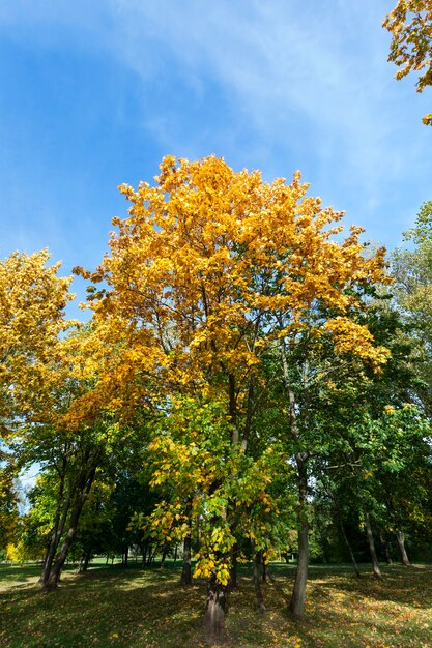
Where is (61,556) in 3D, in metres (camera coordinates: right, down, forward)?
(-8.35, 12.58, 19.30)

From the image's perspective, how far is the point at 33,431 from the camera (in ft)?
61.9

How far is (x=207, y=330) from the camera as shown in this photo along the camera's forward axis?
9.46 m

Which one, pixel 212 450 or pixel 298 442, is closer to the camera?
pixel 212 450

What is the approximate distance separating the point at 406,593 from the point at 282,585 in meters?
5.94

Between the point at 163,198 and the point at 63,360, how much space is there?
732 centimetres

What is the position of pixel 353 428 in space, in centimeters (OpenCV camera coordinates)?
(435, 329, 1126)

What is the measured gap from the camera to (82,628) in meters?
12.1

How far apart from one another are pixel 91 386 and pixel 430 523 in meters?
25.2

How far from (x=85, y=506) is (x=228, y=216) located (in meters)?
25.0

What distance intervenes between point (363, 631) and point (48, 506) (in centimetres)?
2562

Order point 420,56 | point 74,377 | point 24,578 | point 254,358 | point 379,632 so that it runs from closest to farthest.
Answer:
point 420,56 → point 254,358 → point 379,632 → point 74,377 → point 24,578

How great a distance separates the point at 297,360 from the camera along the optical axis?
15.8m

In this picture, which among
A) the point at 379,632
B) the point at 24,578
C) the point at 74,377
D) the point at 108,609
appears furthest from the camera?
the point at 24,578

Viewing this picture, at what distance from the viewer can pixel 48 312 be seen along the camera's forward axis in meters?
12.8

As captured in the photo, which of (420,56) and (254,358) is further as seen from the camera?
(254,358)

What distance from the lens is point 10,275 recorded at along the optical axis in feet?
40.9

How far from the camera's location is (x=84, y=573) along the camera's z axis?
29781 mm

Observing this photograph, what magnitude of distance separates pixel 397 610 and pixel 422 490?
7325 millimetres

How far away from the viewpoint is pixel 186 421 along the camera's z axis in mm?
9039

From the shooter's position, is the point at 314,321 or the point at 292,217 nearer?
the point at 292,217

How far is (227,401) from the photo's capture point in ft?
38.0

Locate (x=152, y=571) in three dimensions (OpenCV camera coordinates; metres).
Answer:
(-5.16, 20.27, 29.14)
